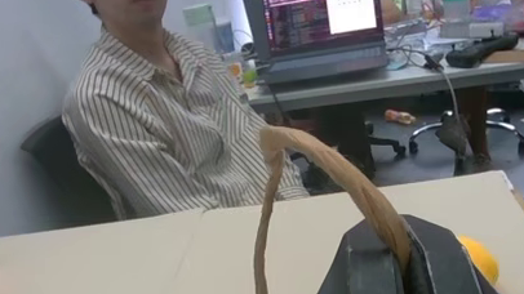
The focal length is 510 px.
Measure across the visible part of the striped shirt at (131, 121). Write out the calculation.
Real size ≈ 39.6 cm
Endpoints: (67, 128), (250, 109)
Apparent size = √((250 - 67)² + (128 - 109)²) = 184 px
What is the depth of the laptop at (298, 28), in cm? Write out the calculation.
Real size ≈ 36.2 cm
Endpoints: (253, 36), (380, 15)
Apparent size = √((380 - 253)² + (36 - 15)²) = 129 px
Depth = focal length × real size / apparent size = 510 × 36.2 / 129 = 143.1 cm
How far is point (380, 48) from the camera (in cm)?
135.5
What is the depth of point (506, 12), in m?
1.376
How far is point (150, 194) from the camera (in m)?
0.921
